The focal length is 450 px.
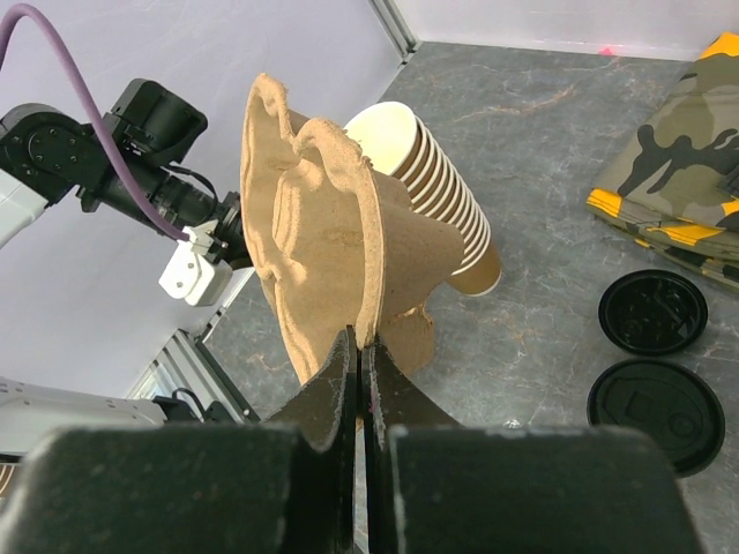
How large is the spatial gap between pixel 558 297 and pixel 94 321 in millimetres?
731

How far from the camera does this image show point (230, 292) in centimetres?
85.1

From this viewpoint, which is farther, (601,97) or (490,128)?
(490,128)

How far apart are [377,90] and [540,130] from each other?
0.42 m

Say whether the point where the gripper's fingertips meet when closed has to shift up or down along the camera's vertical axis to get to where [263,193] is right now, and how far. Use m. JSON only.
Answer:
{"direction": "up", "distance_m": 0.074}

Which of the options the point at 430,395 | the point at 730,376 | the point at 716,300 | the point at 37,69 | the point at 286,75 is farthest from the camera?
the point at 286,75

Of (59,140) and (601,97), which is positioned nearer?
(59,140)

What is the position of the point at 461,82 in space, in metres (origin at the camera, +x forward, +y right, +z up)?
(0.750, 0.157, 0.327)

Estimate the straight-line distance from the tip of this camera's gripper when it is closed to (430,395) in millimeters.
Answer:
416

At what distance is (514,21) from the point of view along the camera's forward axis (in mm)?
695

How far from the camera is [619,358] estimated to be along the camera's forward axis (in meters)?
0.45

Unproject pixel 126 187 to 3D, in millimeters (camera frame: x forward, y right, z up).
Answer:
(395, -212, 80)

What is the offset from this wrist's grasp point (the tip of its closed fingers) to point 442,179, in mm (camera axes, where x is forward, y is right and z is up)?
(243, 67, 106)

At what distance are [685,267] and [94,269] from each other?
2.670 ft

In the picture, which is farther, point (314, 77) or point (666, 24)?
point (314, 77)

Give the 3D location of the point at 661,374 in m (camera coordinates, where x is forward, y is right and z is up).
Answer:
(0.336, 0.221, -0.072)

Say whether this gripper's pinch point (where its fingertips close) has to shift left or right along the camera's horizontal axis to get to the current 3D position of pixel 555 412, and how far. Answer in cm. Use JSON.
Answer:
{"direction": "right", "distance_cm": 19.5}

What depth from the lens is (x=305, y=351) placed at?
0.19 m

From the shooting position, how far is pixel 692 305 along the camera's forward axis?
1.376ft

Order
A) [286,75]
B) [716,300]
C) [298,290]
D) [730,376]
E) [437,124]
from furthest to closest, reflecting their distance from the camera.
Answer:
[286,75] > [437,124] > [716,300] > [730,376] > [298,290]

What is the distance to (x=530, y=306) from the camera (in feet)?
1.71

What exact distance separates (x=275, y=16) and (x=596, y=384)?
726 mm

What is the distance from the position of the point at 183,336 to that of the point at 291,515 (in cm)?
89.1

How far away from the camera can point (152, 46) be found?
2.142ft

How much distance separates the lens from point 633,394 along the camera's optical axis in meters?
0.34

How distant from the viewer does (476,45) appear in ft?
2.53

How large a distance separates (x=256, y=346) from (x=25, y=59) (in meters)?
0.50
